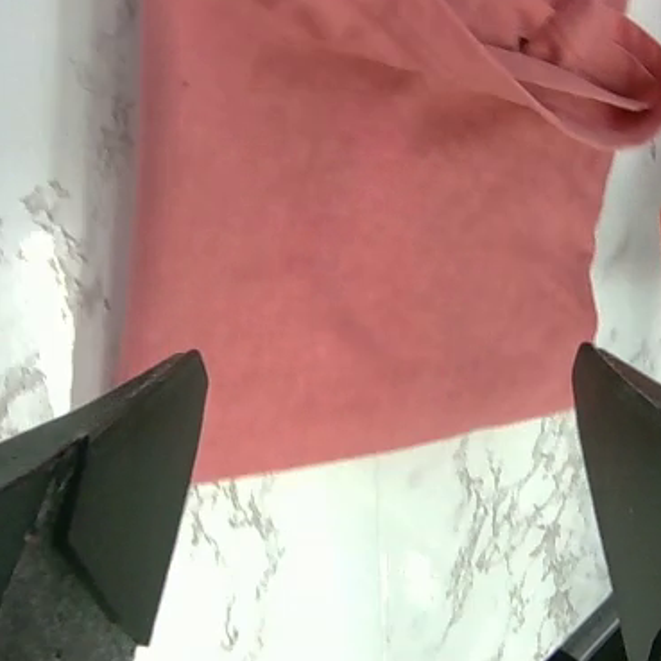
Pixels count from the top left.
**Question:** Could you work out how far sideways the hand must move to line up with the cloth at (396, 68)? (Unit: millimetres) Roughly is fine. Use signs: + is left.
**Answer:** -3

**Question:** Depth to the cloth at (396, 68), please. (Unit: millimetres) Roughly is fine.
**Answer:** 254

